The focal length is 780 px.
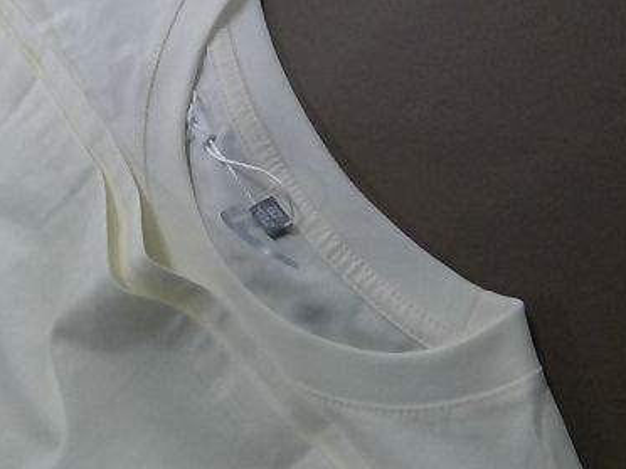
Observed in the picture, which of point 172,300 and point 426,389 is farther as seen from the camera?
point 172,300

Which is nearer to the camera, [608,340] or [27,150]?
[608,340]

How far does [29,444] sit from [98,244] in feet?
0.312

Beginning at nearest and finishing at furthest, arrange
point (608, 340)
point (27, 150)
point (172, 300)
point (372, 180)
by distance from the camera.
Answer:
point (608, 340), point (372, 180), point (172, 300), point (27, 150)

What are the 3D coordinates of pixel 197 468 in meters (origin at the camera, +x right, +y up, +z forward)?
(-0.047, -0.094, 0.314)

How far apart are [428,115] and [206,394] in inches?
5.52

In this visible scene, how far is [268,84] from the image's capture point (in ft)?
1.006

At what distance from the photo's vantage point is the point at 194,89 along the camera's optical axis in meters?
0.318

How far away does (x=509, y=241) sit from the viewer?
282mm

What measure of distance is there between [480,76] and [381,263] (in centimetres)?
7.7

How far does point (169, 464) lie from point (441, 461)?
0.110 metres

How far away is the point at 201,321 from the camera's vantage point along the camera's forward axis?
0.315m

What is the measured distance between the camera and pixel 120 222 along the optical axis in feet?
1.077

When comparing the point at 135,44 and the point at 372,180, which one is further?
the point at 135,44

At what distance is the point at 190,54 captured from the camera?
31.9 centimetres

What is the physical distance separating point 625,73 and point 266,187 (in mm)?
133

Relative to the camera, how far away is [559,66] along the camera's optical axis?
278 millimetres

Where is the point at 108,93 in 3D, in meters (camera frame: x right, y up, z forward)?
(-0.089, 0.062, 0.331)

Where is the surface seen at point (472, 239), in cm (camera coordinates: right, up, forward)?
(5.7, -0.2, 28.6)

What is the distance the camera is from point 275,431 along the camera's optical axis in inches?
12.00

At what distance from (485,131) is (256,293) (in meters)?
0.106

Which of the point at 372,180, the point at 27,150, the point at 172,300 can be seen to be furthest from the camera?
the point at 27,150

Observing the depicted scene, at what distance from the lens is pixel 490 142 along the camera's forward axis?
284 mm
